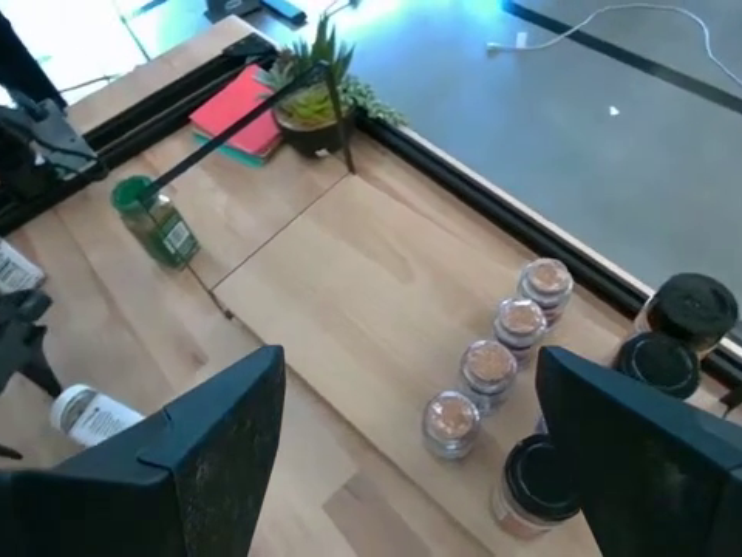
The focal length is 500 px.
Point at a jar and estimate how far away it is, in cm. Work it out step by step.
Location: (152, 218)
Opposite edges: (122, 181), (187, 262)
Size in the image = √((187 − 122)² + (262 − 181)²) = 104 px
Physical size ≈ 10.8 cm
Depth = focal length × physical size ÷ size in the image = 500 × 10.8 ÷ 104 = 51.9 cm
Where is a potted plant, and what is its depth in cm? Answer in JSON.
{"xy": [303, 113], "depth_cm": 57.4}
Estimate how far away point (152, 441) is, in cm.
6.4
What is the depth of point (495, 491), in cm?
33.4
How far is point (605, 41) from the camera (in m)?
1.948
